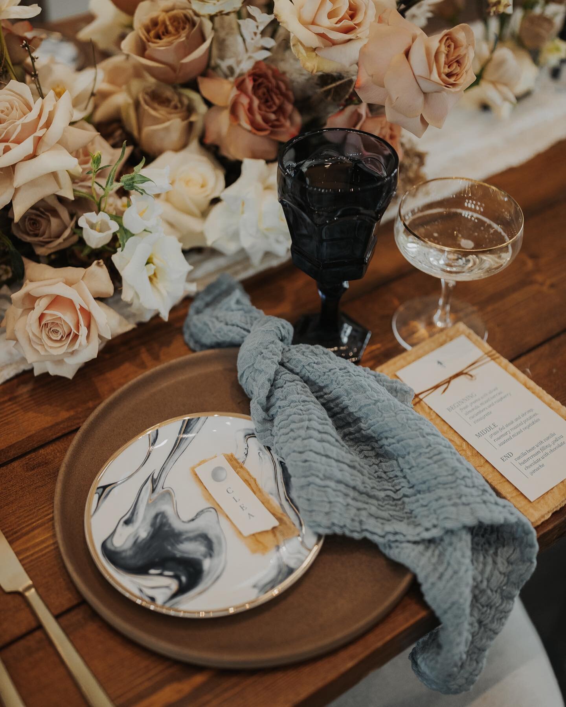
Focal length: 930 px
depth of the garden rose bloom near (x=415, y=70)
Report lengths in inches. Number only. 27.3
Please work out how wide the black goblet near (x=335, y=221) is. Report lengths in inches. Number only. 2.8
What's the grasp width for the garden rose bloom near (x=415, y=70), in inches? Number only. 3.4
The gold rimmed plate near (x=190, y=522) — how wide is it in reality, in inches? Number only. 6.4
